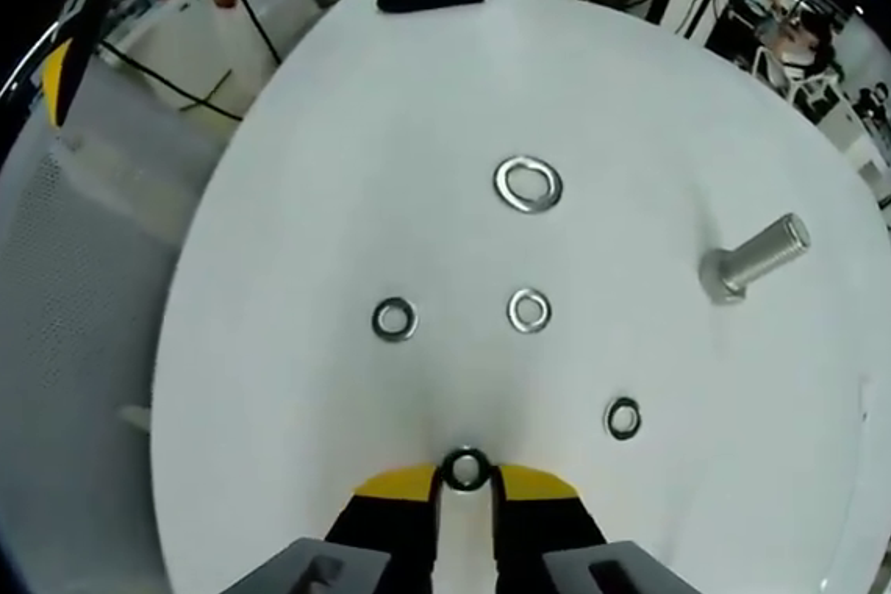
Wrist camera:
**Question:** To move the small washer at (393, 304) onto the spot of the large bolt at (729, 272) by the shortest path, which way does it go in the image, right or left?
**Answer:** right

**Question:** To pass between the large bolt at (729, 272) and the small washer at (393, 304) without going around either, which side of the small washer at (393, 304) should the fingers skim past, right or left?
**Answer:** right

